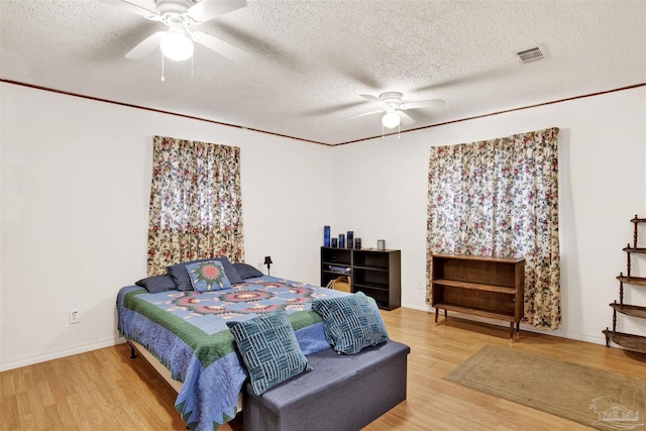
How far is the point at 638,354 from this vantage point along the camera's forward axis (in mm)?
3479

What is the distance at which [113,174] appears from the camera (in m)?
3.91

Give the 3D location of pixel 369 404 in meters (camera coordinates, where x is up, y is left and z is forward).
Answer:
(-1.30, -0.32, 2.44)

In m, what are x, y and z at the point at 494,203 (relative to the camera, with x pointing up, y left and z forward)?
(0.15, -2.13, 4.40)

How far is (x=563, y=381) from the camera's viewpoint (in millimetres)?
2971

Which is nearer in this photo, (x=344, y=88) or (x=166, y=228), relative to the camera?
(x=344, y=88)

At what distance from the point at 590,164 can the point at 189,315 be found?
169 inches

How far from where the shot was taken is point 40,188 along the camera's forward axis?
3.46m

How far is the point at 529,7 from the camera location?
2.14m

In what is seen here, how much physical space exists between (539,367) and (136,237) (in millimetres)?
4353

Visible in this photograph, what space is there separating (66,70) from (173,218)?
182cm

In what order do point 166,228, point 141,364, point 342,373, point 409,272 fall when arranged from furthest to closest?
point 409,272 → point 166,228 → point 141,364 → point 342,373

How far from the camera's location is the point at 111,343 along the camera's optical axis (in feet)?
12.7

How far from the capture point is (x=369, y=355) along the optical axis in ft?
8.43

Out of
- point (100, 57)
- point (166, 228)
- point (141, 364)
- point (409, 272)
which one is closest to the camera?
point (100, 57)

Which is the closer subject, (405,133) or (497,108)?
(497,108)

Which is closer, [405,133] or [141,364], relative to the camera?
[141,364]

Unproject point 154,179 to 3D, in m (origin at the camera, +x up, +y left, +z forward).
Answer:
(0.42, 1.96, 4.13)

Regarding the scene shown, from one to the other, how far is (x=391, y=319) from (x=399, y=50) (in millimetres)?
3368

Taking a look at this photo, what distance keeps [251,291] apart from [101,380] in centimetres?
148

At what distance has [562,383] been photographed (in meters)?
2.94

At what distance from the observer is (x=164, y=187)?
4.22 metres

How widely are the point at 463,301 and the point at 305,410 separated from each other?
10.7 feet
